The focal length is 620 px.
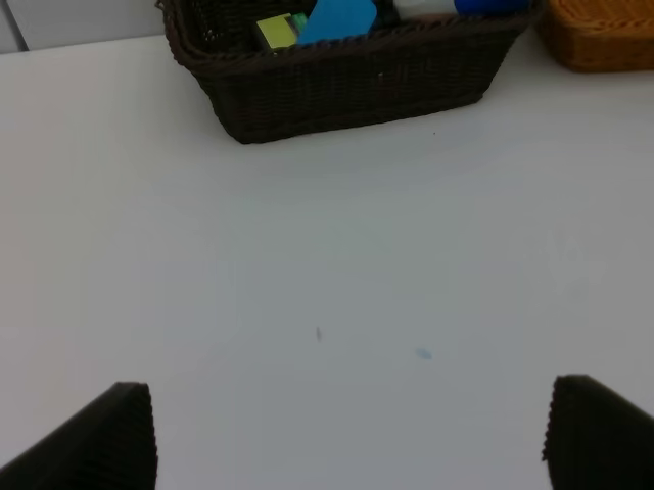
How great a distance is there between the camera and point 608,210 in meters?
0.48

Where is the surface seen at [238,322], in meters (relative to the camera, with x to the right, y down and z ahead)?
(-0.064, 0.050, 0.420)

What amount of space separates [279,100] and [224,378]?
0.719ft

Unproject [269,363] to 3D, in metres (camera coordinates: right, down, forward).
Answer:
(-0.041, 0.074, 0.400)

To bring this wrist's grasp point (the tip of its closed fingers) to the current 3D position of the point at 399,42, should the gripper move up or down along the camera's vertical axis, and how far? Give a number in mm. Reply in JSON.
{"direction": "up", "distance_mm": 182}

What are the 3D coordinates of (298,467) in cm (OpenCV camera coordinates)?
(-1.9, 12.6, 36.0)

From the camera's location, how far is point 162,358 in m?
0.40

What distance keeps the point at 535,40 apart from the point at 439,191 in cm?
23.2

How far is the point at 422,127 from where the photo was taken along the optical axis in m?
0.54

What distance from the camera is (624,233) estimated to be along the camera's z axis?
47.1 centimetres

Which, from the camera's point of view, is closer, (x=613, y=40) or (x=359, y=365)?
(x=359, y=365)

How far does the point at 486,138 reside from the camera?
1.750 feet

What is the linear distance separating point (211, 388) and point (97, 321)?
0.313 ft

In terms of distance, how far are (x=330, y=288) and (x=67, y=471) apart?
1.150 feet

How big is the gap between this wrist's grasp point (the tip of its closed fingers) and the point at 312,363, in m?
0.28

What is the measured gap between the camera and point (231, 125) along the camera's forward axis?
0.50 meters

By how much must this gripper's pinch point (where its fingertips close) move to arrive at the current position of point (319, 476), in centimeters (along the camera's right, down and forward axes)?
(-1.1, 10.0, 23.2)

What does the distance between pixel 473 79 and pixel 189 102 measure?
0.815 ft

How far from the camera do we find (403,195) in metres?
0.49

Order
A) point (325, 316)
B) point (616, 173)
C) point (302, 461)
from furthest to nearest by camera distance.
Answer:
1. point (616, 173)
2. point (325, 316)
3. point (302, 461)

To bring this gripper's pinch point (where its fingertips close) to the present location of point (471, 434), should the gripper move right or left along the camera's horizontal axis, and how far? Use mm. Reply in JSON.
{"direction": "right", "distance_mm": 79}

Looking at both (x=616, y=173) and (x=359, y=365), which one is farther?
(x=616, y=173)

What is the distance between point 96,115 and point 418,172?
0.928 feet

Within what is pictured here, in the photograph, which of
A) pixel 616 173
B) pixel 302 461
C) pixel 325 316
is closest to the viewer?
pixel 302 461

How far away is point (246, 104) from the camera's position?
479 mm

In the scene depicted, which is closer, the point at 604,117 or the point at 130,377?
the point at 130,377

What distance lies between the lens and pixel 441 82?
0.51 m
